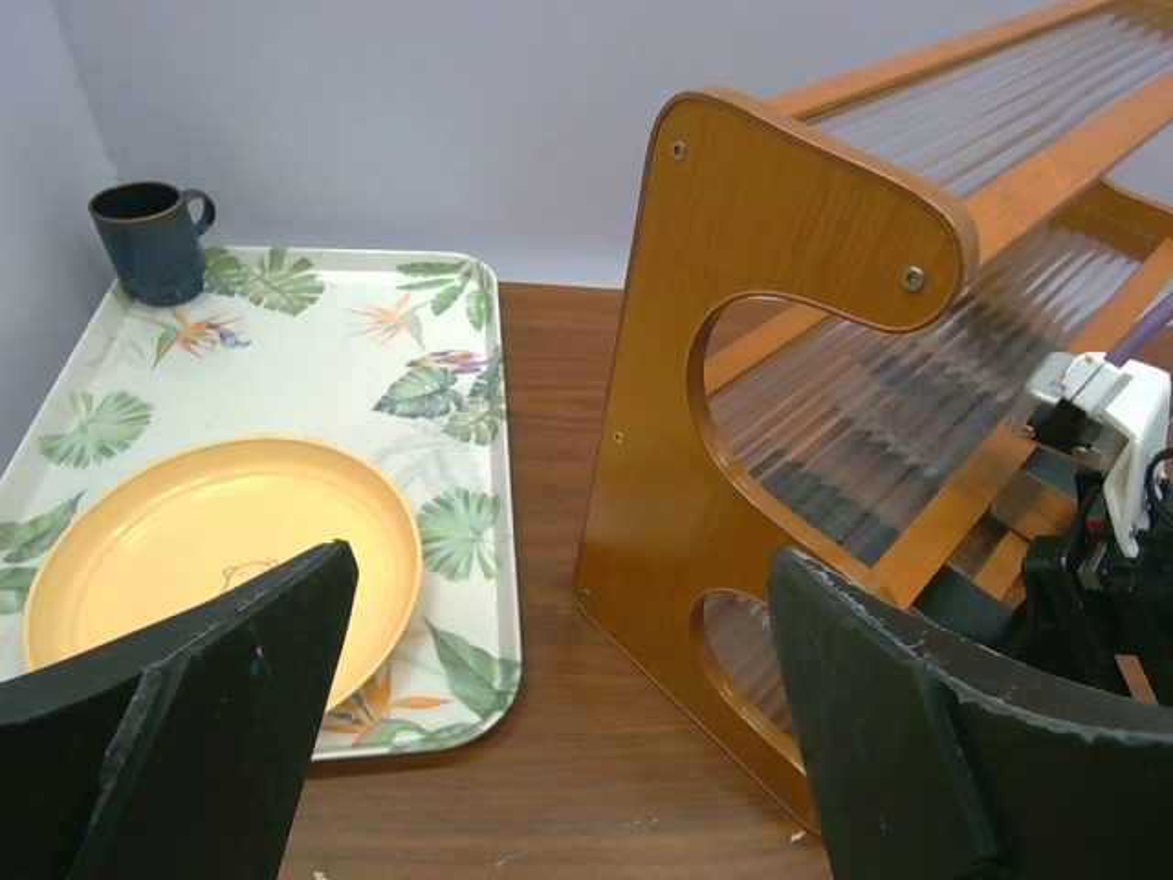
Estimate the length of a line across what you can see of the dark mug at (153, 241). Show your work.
Physical size ~ 9.5 cm
Endpoints: (153, 182), (153, 305)
Size in pixels = 305 - 182 = 123 px
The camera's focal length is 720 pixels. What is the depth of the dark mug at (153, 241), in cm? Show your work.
Depth = focal length * physical size / size in pixels = 720 * 9.5 / 123 = 55.6 cm
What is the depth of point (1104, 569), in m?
0.281
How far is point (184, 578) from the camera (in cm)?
40.7
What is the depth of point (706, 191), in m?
0.227
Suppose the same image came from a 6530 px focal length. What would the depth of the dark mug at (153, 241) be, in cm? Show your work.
Depth = focal length * physical size / size in pixels = 6530 * 9.5 / 123 = 504.3 cm
